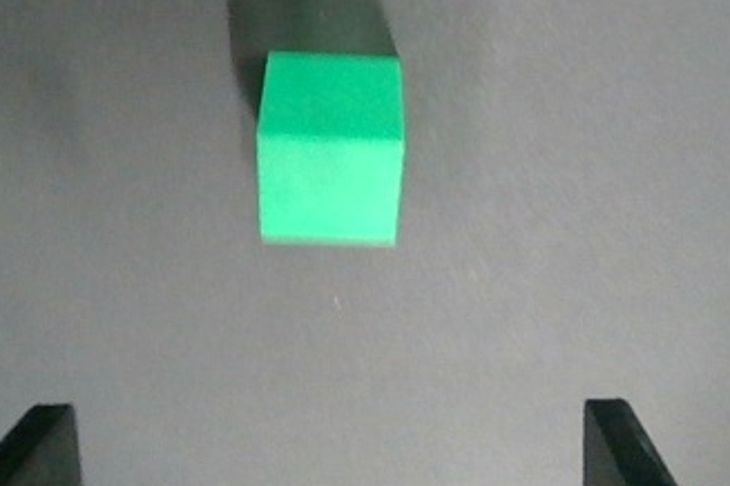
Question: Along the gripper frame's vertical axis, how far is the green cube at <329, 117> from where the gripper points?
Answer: Move the gripper 0.06 m up.

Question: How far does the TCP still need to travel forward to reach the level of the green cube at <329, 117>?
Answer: About 0.05 m along the axis.

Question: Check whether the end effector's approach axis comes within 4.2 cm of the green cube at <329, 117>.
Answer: no

